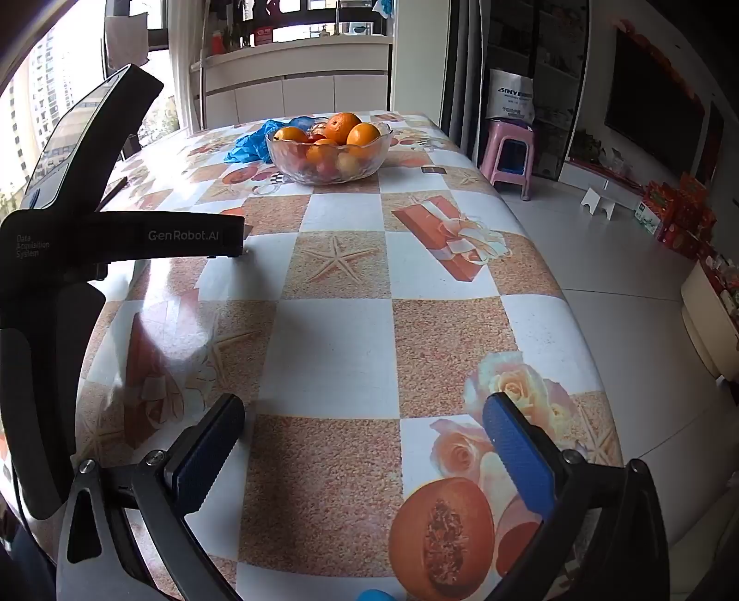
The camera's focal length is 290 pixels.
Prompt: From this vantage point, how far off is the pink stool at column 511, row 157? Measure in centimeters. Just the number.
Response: 131.9

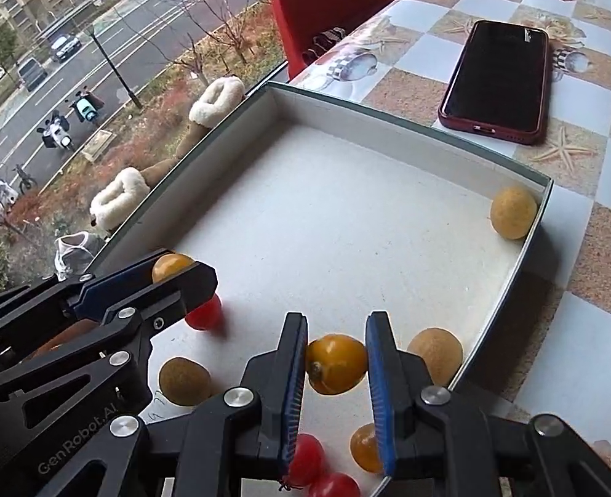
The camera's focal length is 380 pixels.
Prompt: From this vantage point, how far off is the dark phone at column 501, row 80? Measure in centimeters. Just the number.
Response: 24.2

